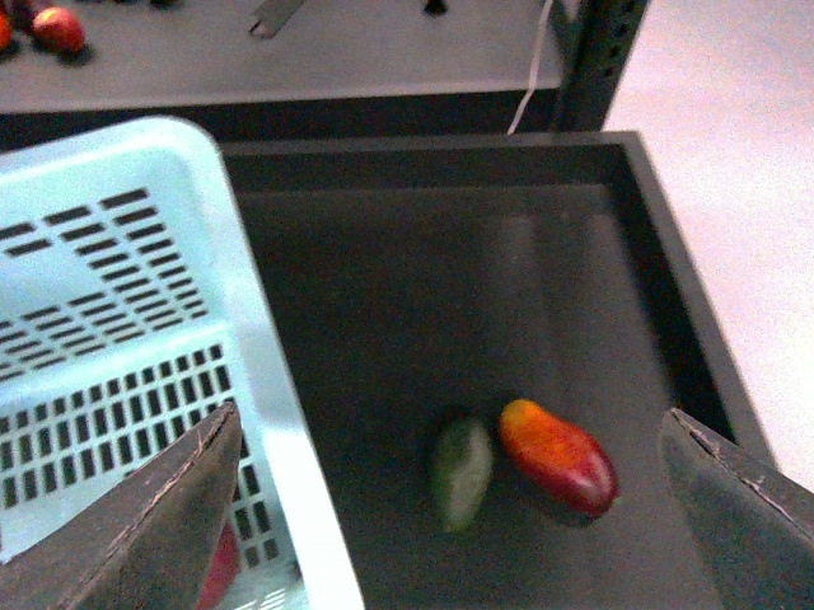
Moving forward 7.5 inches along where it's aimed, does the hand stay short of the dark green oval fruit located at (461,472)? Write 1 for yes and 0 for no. 1
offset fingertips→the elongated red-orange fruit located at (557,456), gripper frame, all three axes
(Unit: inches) right 4.9 inches; down 10.6 inches; forward 9.8 inches
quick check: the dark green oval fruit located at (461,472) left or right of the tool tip right
